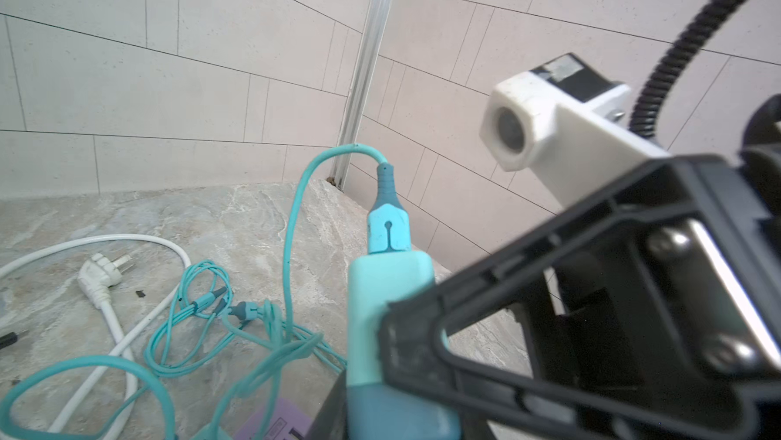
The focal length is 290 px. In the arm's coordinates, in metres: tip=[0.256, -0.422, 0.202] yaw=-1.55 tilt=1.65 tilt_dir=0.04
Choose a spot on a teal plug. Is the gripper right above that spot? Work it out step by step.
Teal plug: pixel (395, 423)
Where the gripper would land: (392, 384)
Error right in the image ≈ -0.003 m
Error up in the image ≈ -0.021 m
Image right, in the arm's axes = (cos(yaw), sin(yaw)) = (cos(-1.55), sin(-1.55)) = (0.021, -1.000)
Image up, in the arm's axes = (-sin(yaw), cos(yaw)) = (1.000, 0.021)
Move = error right × image right + error up × image up = -0.003 × (0.021, -1.000) + (-0.021) × (1.000, 0.021) = (-0.021, 0.003) m
New position = tip + move = (0.256, -0.422) + (-0.021, 0.003) = (0.235, -0.419) m
Length of the move = √((-0.021)² + 0.003²) = 0.021 m
Lined up (within 0.02 m)? 0.021 ≥ 0.02, so no
